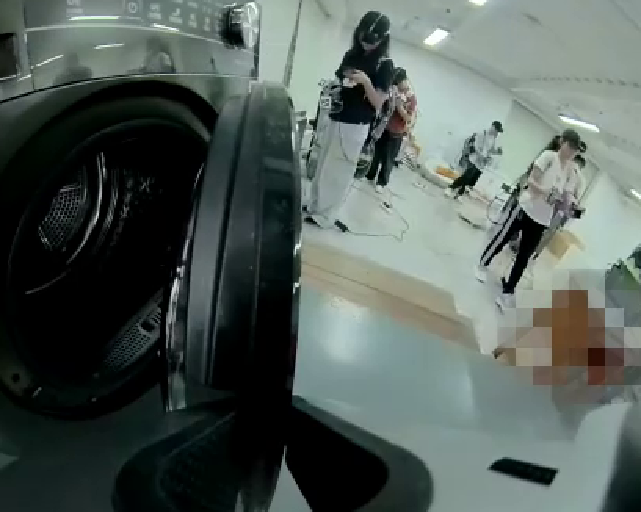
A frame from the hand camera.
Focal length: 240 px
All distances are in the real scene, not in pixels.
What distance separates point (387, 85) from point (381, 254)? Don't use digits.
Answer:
One hundred twenty-two centimetres
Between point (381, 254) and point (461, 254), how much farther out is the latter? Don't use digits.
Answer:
Sixty centimetres
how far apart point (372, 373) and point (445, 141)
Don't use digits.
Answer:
Five hundred forty-six centimetres
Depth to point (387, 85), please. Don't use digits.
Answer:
One hundred forty-one centimetres
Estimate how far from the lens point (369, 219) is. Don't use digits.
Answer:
Two hundred forty-five centimetres
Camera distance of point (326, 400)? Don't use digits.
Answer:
Sixty-six centimetres
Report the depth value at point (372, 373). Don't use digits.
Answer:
Seventy-eight centimetres
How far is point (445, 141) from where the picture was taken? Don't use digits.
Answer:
Four hundred seventy-five centimetres
